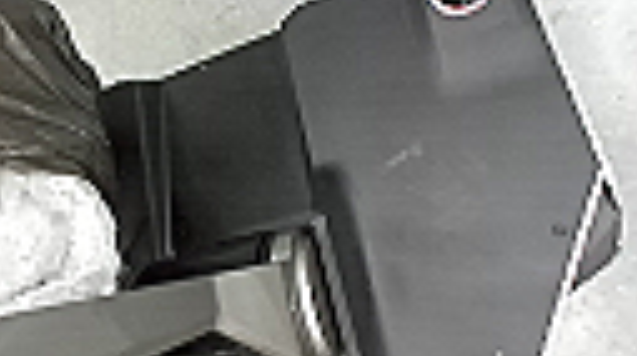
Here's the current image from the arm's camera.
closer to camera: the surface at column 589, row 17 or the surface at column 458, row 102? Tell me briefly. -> That's the surface at column 458, row 102.
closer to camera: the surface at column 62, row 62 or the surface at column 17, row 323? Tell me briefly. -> That's the surface at column 17, row 323.
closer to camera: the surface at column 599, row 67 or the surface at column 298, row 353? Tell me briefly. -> That's the surface at column 298, row 353.
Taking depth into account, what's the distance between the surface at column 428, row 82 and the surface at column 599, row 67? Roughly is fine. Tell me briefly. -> roughly 36 centimetres
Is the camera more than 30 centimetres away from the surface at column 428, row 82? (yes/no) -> Yes.
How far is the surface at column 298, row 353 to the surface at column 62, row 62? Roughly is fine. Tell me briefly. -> Around 30 centimetres, point to point.
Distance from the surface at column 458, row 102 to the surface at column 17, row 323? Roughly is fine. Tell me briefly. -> Best guess: 35 centimetres.
